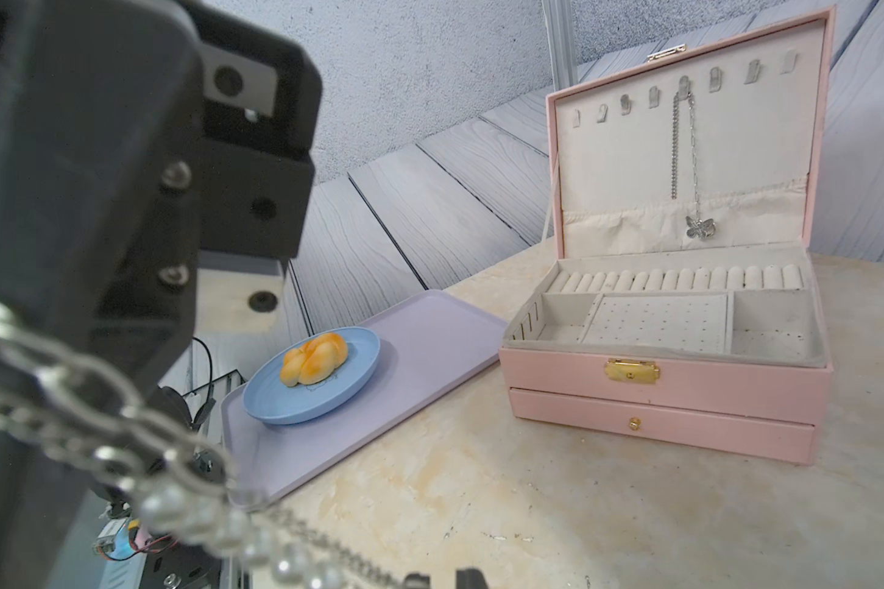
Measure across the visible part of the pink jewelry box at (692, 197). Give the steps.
True size: about 32.2 cm
Opposite edges: (653, 438), (719, 41)
Size in pixels = sqrt((719 - 653)^2 + (438 - 41)^2) = 402 px
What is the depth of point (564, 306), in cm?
41.7
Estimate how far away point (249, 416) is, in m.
0.541
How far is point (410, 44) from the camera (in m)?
0.663
